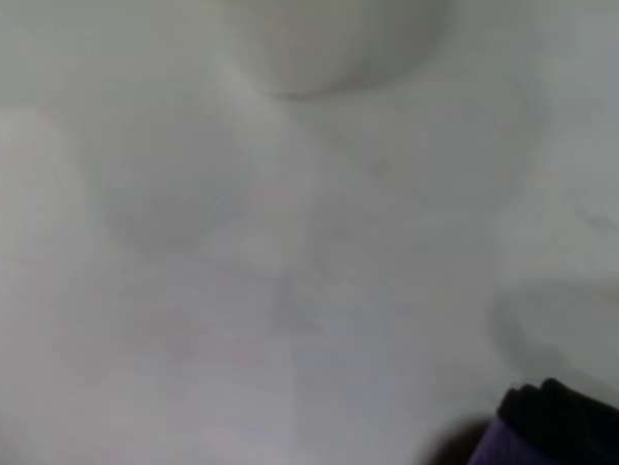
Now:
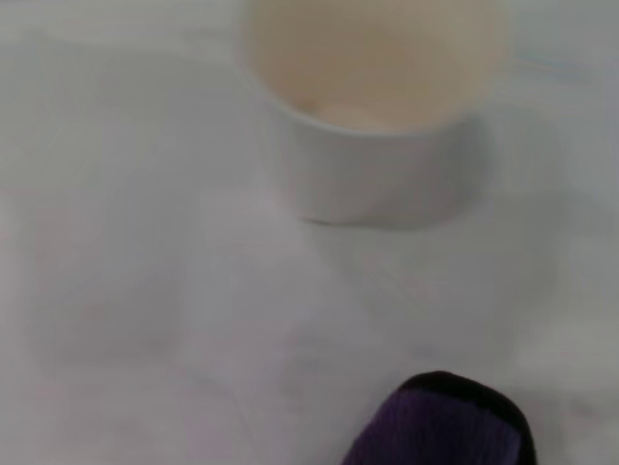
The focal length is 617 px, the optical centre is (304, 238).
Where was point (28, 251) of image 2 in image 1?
[34, 200]
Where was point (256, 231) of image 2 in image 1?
[246, 138]
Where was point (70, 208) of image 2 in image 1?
[64, 152]
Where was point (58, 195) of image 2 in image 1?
[50, 142]
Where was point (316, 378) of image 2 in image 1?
[329, 263]
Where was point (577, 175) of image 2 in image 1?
[552, 16]
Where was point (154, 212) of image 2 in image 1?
[144, 139]
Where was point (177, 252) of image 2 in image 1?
[174, 173]
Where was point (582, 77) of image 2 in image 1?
out of view
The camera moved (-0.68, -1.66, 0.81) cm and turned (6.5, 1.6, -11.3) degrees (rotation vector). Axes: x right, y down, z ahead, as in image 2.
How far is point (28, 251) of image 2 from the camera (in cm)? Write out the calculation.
In image 1: (34, 200)
Lens distortion: small
Corrected for the turn = (34, 200) rotated by (-6.5, -1.6, 11.3) degrees = (21, 215)
Parallax in y = 215 − 251 = -36 px
Pixels from centre = 215 − 238 = -23 px
Depth = (focal length × move down − pixels from centre × move ahead) / parallax = (617 × (-1.66) − (-23) × 0.81) / (-36) = (-1024.22 − (-18.63)) / (-36) = -1005.59 / (-36) = 27.9 cm
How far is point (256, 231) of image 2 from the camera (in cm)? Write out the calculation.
In image 1: (246, 138)
Lens distortion: small
Corrected for the turn = (246, 138) rotated by (-6.5, -1.6, 11.3) degrees = (243, 197)
Parallax in y = 197 − 231 = -34 px
Pixels from centre = 197 − 238 = -41 px
Depth = (focal length × move down − pixels from centre × move ahead) / parallax = (617 × (-1.66) − (-41) × 0.81) / (-34) = (-1024.22 − (-33.21)) / (-34) = -991.01 / (-34) = 29.1 cm
